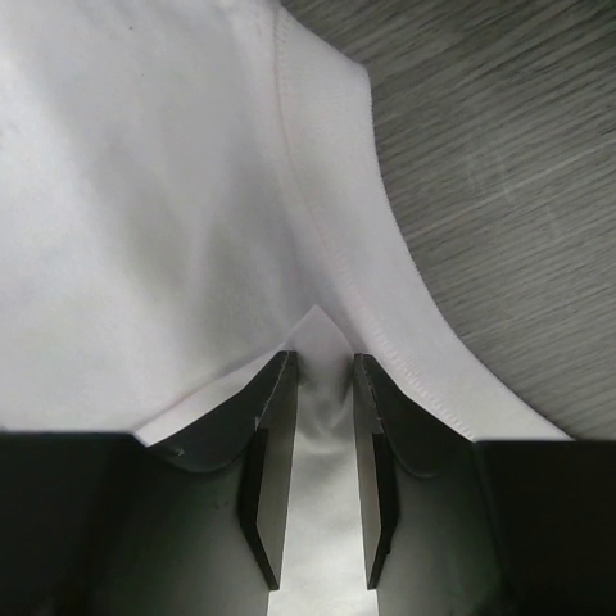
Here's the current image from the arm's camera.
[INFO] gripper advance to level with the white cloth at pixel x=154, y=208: 3 cm
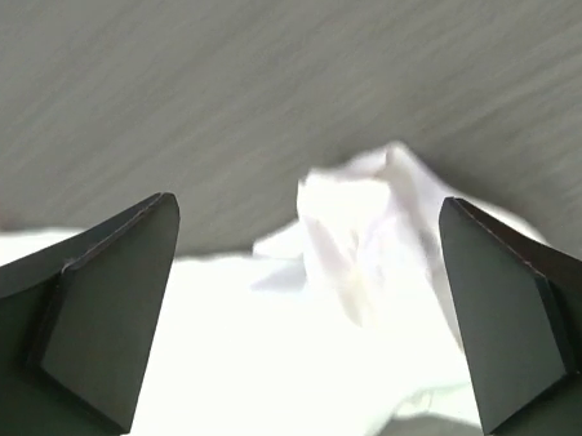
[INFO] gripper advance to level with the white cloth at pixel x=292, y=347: 3 cm
